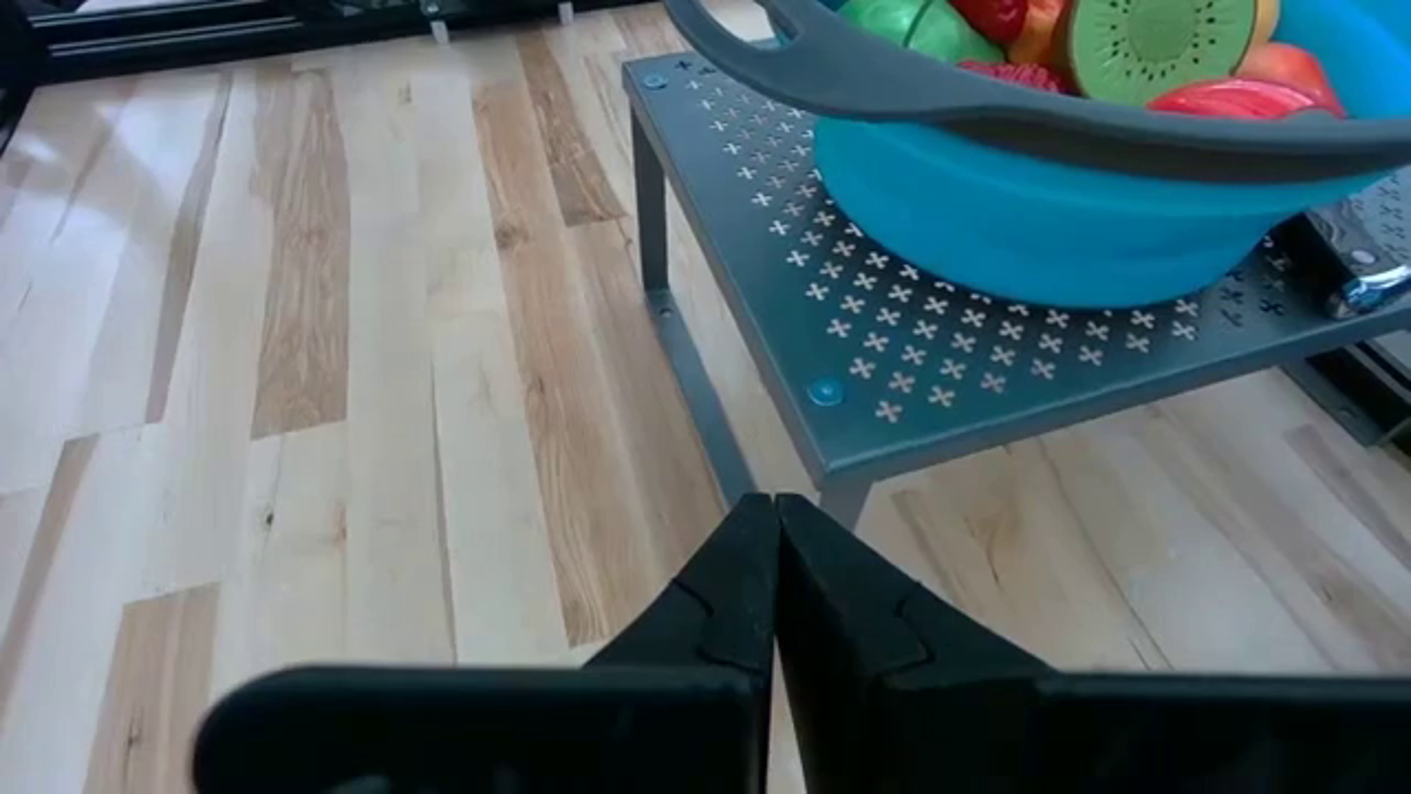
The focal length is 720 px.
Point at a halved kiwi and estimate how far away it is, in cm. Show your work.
Position in the image: (1149, 45)
Edge pixels: (1068, 52), (1242, 52)
Apparent span = 1242 - 1068 = 174 px
Physical span ≈ 4.6 cm
Depth = focal length * physical span / apparent span = 720 * 4.6 / 174 = 19.0 cm
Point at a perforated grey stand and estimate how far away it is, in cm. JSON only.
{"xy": [918, 371], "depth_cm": 20.0}
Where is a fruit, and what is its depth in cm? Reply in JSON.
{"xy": [1231, 98], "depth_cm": 16.9}
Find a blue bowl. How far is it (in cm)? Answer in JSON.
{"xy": [1050, 232], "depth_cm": 17.0}
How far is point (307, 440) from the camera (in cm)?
35.2
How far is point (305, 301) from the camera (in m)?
0.411
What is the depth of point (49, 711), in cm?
27.4
